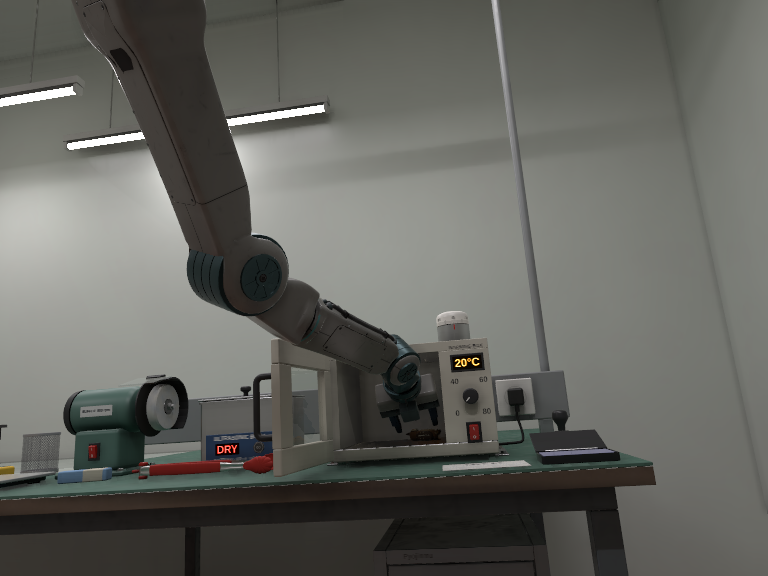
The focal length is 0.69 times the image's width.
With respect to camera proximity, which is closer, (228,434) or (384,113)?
(228,434)

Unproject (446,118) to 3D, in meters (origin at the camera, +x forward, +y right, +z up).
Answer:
(2.265, 0.264, 0.716)

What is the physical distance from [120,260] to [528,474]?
7.030ft

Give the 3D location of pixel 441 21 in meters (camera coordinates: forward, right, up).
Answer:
(2.369, 0.254, 1.178)

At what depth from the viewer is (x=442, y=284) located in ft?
6.937

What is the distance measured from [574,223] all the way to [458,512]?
1539mm

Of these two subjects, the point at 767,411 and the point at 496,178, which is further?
the point at 496,178

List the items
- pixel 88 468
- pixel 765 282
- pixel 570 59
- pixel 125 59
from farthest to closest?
pixel 570 59 > pixel 765 282 > pixel 88 468 > pixel 125 59

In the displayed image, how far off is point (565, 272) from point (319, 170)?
1.099m

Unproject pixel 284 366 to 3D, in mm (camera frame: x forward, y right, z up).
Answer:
(800, -149, -117)

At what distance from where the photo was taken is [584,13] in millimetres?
2270

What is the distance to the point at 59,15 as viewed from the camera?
8.019 feet

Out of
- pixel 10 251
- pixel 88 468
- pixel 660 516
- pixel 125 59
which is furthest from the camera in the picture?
pixel 10 251

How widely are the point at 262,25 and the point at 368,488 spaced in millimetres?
2369

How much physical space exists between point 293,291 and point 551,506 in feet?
1.623

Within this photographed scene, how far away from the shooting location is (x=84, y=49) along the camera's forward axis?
8.680ft

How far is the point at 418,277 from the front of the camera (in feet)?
7.006

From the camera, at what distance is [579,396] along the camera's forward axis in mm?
1947

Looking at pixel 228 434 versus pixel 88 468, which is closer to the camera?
pixel 228 434

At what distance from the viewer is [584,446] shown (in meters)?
0.852

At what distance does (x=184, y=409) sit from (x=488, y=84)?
1784mm

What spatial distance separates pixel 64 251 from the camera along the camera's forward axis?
2.415 meters

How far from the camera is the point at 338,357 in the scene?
79.9 centimetres
